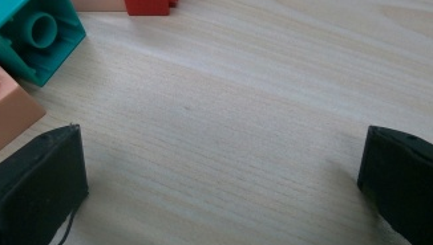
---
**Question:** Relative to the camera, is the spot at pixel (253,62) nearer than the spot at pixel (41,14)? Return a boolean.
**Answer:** false

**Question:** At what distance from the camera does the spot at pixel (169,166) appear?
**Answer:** approximately 10.1 cm

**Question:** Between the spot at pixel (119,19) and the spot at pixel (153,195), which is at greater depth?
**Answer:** the spot at pixel (119,19)

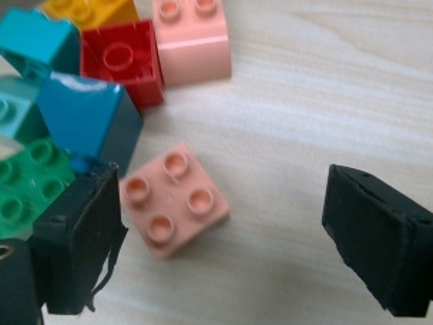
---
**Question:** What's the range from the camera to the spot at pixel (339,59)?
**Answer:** approximately 15.2 cm

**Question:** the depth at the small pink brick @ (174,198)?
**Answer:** approximately 11.3 cm

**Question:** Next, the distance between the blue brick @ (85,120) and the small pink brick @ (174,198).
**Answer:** approximately 4.3 cm

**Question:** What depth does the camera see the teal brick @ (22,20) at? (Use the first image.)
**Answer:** approximately 9.4 cm

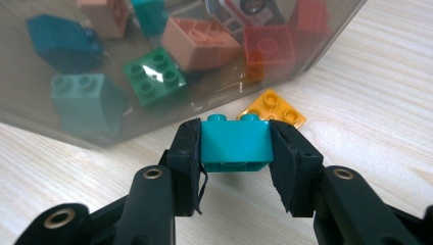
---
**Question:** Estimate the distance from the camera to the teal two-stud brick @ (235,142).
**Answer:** approximately 9.4 cm

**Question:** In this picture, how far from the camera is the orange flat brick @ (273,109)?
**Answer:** approximately 14.2 cm

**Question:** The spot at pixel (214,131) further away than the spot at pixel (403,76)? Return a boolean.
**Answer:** false

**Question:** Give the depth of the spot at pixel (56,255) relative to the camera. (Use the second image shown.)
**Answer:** approximately 6.1 cm

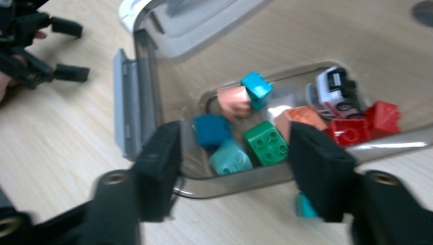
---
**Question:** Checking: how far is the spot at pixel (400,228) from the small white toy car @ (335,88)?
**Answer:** approximately 18.1 cm

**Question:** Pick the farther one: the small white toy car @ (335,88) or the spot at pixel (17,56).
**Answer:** the spot at pixel (17,56)

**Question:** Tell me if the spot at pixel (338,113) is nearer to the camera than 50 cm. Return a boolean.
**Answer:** true

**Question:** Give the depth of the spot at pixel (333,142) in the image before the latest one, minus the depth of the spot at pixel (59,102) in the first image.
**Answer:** 4.2 cm

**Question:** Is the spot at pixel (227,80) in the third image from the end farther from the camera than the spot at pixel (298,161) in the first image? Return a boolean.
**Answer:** true

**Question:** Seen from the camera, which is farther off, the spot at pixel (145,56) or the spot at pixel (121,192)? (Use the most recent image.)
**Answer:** the spot at pixel (145,56)

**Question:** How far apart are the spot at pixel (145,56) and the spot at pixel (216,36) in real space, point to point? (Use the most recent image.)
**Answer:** approximately 10.0 cm

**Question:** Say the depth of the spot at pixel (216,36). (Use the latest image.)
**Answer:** approximately 23.5 cm

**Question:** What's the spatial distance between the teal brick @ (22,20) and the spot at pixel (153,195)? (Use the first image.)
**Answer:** approximately 7.6 cm

